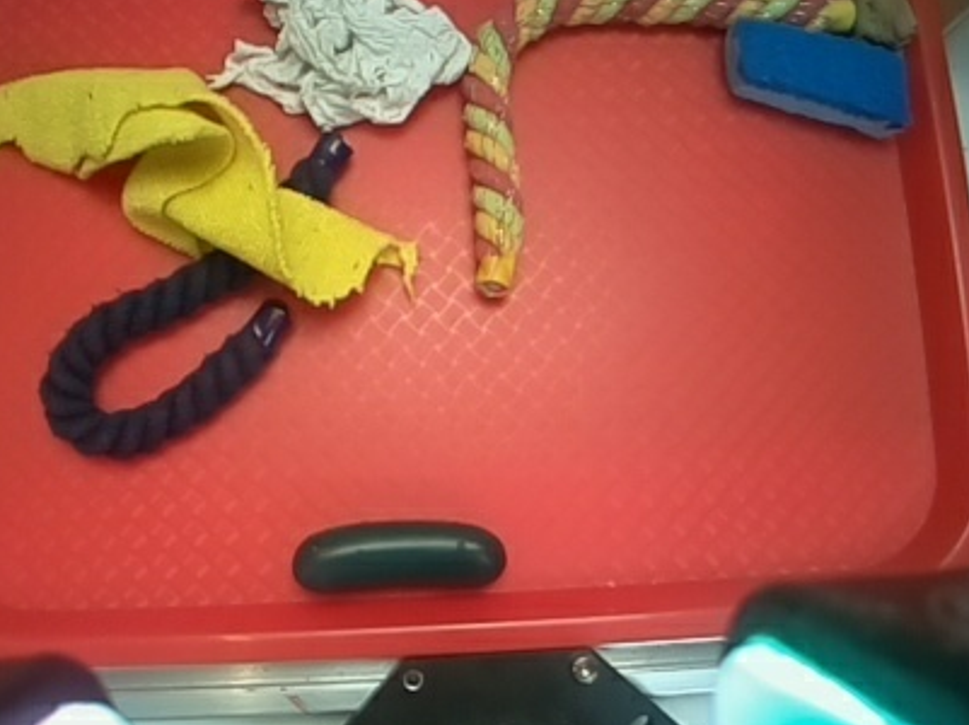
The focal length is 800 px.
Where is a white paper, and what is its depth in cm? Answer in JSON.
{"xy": [349, 35], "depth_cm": 30.1}
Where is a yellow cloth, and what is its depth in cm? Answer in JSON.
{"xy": [199, 184], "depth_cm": 27.6}
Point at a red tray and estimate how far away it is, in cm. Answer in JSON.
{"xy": [740, 436], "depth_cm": 29.8}
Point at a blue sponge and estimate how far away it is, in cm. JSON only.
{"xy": [813, 76], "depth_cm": 29.7}
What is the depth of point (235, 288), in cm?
29.8
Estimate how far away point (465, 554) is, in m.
0.273
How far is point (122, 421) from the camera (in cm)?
29.1
